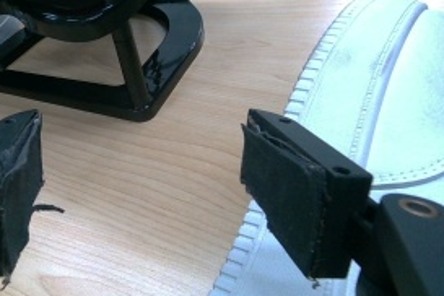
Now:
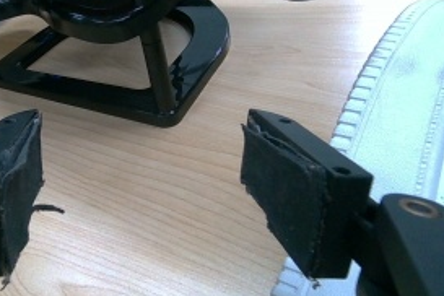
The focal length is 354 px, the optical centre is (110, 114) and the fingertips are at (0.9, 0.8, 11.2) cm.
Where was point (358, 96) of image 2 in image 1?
[302, 87]
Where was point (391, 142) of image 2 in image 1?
[328, 128]
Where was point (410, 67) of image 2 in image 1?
[348, 59]
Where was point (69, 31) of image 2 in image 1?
[43, 31]
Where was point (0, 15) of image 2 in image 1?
out of view
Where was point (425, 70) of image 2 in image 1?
[360, 62]
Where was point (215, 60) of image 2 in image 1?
[188, 55]
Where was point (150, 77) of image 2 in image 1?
[123, 73]
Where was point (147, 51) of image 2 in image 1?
[119, 48]
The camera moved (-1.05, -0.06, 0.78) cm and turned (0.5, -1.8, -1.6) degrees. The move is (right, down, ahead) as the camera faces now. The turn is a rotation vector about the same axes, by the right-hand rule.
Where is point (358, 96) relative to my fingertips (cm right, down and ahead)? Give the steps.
Same point in image 1: (302, 87)
Lens distortion: small
Without the rotation = (302, 87) rotated by (-0.5, 1.8, 1.6) degrees = (317, 95)
Parallax in x = 317 - 358 = -41 px
Pixels from centre = 317 - 110 = 207 px
Depth = (focal length * move right - pixels from centre * move ahead) / parallax = (354 * (-1.05) - 207 * 0.78) / (-41) = (-371.7 - 161.46) / (-41) = -533.16 / (-41) = 13.0 cm
Right of the camera = (x - centre x) * depth / focal length = (358 - 110) * 13.0 / 354 = 9.1 cm
Down from the camera = (y - centre y) * depth / focal length = (96 - 114) * 13.0 / 354 = -0.7 cm
Offset = (right, down, depth) - fingertips = (9.1, -0.7, 13.0) - (0.9, 0.8, 11.2) = (8.2, -1.5, 1.8) cm
Would the fingertips close on that exact spot? no
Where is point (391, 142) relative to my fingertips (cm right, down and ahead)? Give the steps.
Same point in image 1: (328, 128)
Lens distortion: small
Without the rotation = (328, 128) rotated by (-0.5, 1.8, 1.6) degrees = (343, 138)
Parallax in x = 343 - 391 = -48 px
Pixels from centre = 343 - 110 = 233 px
Depth = (focal length * move right - pixels from centre * move ahead) / parallax = (354 * (-1.05) - 233 * 0.78) / (-48) = (-371.7 - 181.74) / (-48) = -553.44 / (-48) = 11.5 cm
Right of the camera = (x - centre x) * depth / focal length = (391 - 110) * 11.5 / 354 = 9.1 cm
Down from the camera = (y - centre y) * depth / focal length = (142 - 114) * 11.5 / 354 = 0.9 cm
Offset = (right, down, depth) - fingertips = (9.1, 0.9, 11.5) - (0.9, 0.8, 11.2) = (8.2, 0.1, 0.3) cm
Would the fingertips close on that exact spot? no
